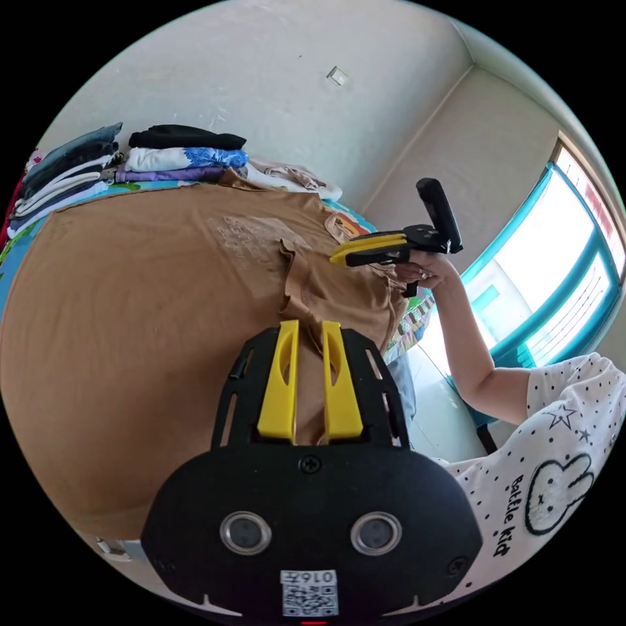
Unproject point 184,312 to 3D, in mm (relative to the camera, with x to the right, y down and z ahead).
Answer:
(-143, -6, 173)

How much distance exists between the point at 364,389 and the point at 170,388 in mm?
161

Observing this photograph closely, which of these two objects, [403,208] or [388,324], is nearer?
[388,324]

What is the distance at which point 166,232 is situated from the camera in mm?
231

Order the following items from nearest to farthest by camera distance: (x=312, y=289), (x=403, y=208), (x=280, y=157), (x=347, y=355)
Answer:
(x=347, y=355)
(x=312, y=289)
(x=280, y=157)
(x=403, y=208)

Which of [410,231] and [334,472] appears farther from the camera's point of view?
[410,231]

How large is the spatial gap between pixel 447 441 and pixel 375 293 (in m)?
1.733

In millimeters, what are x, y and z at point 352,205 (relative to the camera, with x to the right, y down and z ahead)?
(365, -1089, 1554)

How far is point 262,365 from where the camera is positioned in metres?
0.086

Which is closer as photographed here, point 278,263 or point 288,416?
point 288,416

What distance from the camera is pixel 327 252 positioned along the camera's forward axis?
0.400 meters

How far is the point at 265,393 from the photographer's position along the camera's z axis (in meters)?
0.073

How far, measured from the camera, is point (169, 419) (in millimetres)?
111

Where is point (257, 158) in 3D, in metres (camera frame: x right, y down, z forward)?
(-0.307, -0.862, 0.742)

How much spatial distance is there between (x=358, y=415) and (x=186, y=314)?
0.196 m

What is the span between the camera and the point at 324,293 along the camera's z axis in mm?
296

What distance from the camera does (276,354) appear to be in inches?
3.62

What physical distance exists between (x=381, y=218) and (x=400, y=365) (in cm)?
164.8

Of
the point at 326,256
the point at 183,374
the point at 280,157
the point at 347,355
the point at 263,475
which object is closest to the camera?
the point at 263,475

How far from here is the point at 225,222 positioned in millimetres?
315

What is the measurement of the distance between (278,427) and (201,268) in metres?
0.239

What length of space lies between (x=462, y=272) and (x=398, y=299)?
1.491 meters

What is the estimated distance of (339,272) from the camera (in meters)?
0.359
